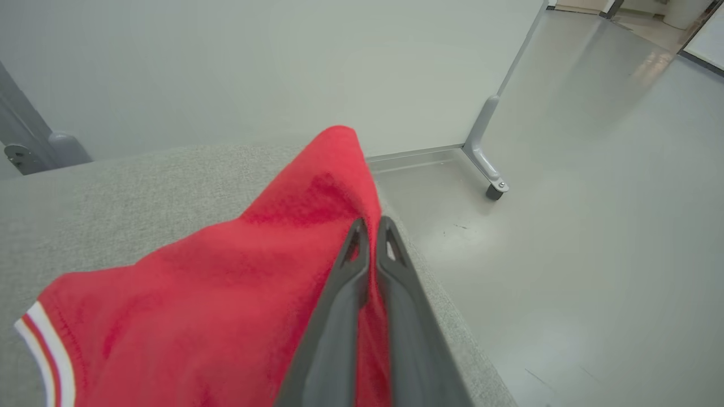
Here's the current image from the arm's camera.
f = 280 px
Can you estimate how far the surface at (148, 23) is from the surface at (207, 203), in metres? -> Approx. 0.363 m.
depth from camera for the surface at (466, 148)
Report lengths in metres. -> Approx. 0.872 m.
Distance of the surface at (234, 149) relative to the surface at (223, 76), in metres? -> Approx. 0.279 m.
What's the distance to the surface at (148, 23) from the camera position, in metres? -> Approx. 0.407 m.
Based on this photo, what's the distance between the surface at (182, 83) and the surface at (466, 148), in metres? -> Approx. 0.756 m.
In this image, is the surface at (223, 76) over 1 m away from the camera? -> No.
